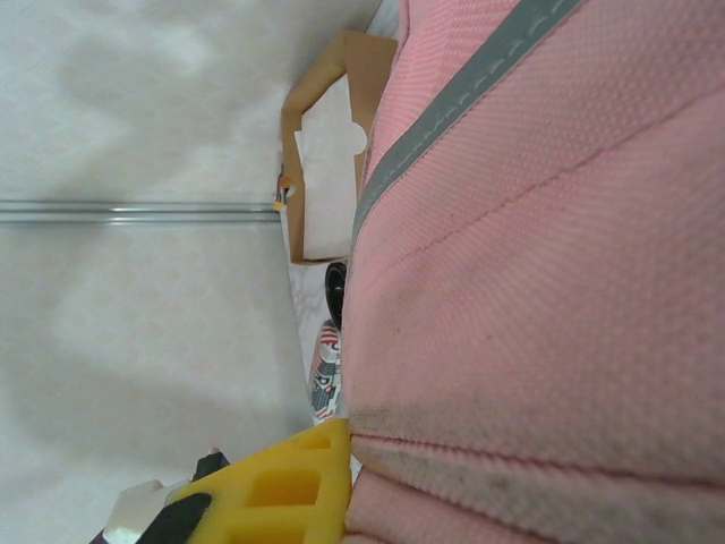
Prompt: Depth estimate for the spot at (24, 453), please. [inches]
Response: 24.8 inches

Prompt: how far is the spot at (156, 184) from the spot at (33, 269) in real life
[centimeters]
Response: 23.4 centimeters

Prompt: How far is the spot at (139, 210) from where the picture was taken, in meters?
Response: 0.780 meters

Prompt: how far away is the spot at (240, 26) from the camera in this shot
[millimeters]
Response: 455 millimeters

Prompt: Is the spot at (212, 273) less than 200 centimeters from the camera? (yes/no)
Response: yes

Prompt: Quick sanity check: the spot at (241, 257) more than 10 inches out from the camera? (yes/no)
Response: yes

